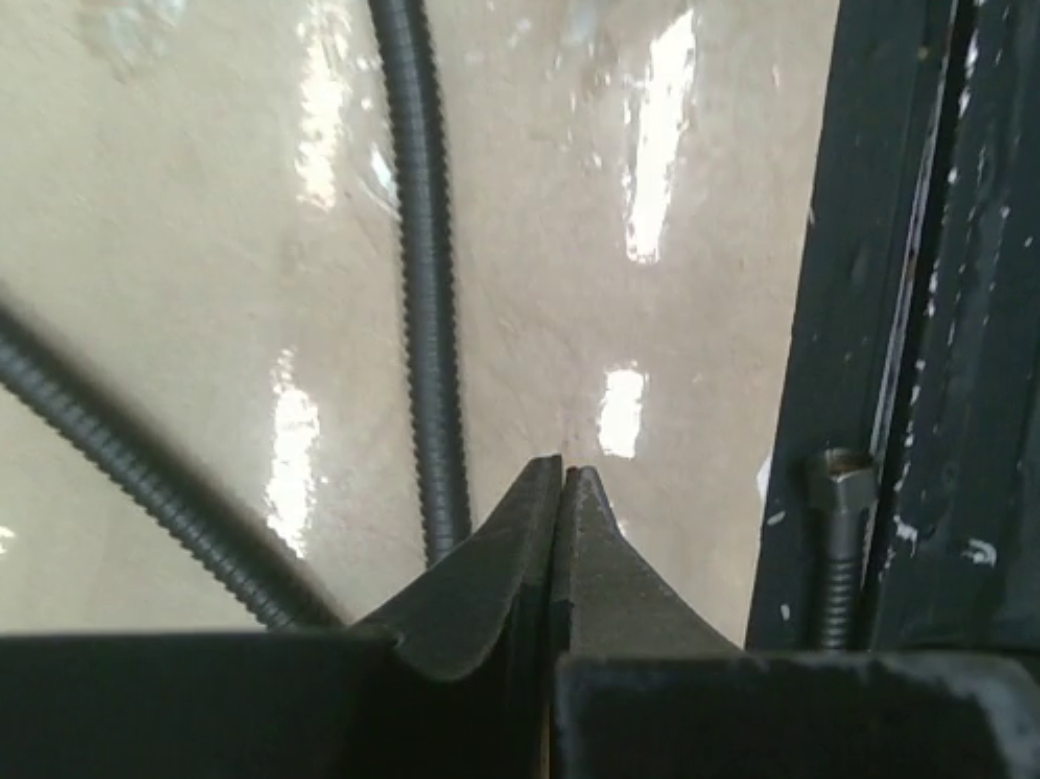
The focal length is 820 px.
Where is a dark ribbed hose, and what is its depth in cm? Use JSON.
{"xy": [230, 548], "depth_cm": 21.9}
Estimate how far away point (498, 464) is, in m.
0.233
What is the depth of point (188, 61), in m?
0.203
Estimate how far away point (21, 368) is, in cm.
20.2
